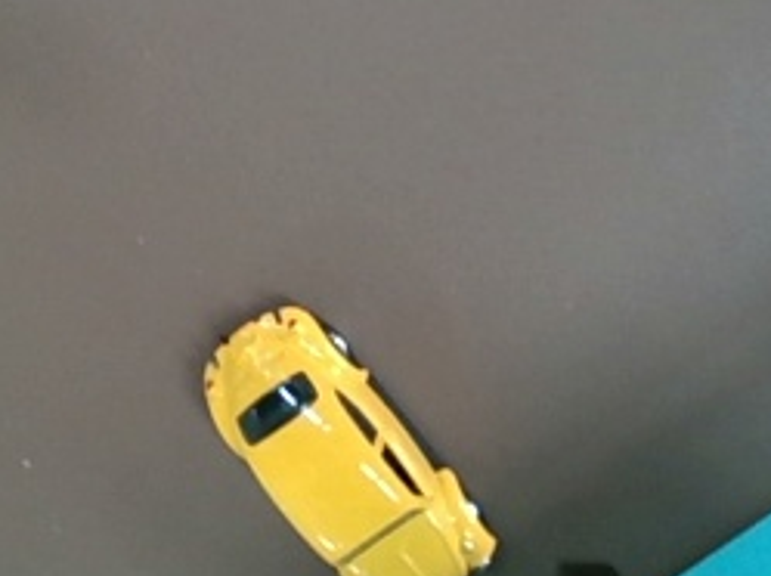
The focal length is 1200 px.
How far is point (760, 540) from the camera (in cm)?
36.7
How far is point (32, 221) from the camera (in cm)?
37.7
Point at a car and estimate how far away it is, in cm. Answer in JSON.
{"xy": [348, 469], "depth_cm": 35.2}
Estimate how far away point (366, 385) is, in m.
0.372
